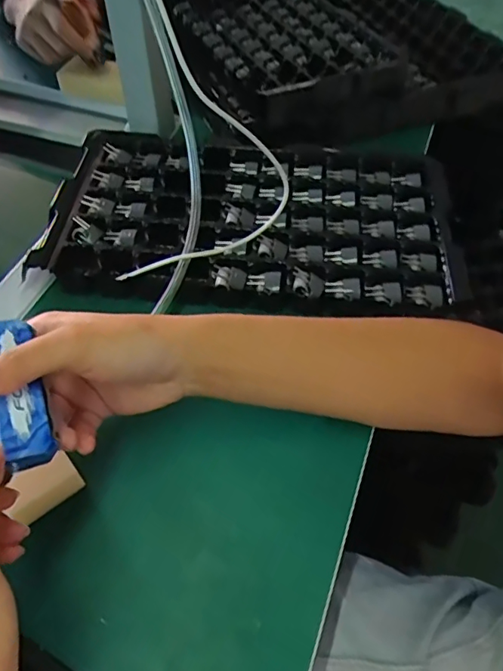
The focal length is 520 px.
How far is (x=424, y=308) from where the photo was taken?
0.420 meters

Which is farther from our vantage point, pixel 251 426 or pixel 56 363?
pixel 251 426

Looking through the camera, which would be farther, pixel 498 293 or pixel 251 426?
pixel 498 293

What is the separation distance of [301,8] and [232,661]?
0.733 meters

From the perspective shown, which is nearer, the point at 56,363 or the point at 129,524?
the point at 56,363

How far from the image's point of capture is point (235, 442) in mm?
347

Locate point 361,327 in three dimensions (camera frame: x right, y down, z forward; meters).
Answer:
(0.072, -0.005, 0.345)

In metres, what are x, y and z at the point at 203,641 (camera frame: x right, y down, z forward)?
(-0.027, 0.174, 0.297)

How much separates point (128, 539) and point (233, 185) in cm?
33.4

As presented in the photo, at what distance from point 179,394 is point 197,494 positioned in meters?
0.066

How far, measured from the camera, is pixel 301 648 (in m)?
0.298

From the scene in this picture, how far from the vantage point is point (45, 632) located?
0.297m

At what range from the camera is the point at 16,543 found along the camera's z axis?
0.877ft

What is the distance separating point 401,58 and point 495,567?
2.821 ft

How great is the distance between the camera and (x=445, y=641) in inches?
15.66

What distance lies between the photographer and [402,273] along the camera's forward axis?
0.440 meters

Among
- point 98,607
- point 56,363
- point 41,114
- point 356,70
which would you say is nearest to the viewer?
point 56,363

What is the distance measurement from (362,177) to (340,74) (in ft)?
0.476

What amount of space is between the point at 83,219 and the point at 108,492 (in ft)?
0.829

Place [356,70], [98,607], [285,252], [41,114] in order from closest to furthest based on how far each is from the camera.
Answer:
[98,607] → [285,252] → [356,70] → [41,114]

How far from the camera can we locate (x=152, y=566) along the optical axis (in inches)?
12.40

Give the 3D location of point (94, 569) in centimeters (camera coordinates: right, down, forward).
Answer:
(-9.5, 14.1, 31.6)

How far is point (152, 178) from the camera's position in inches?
19.96
